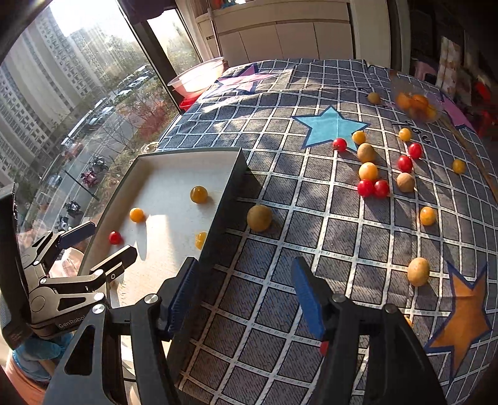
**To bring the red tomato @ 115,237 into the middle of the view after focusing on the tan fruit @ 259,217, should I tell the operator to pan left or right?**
left

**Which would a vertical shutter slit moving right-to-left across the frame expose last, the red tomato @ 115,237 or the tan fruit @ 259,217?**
the red tomato

